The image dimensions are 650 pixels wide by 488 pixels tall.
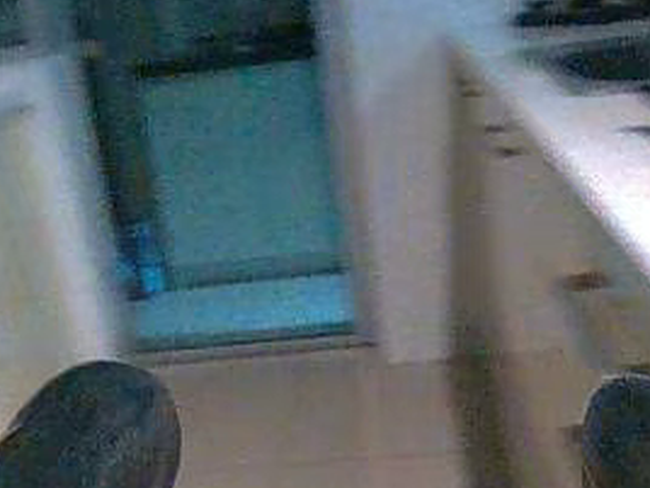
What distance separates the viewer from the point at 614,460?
0.10 m

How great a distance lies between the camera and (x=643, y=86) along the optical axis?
40.04 inches

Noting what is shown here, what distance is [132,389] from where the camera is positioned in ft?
0.30

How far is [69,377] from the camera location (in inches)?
3.60

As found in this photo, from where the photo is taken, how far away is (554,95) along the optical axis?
1.05 meters
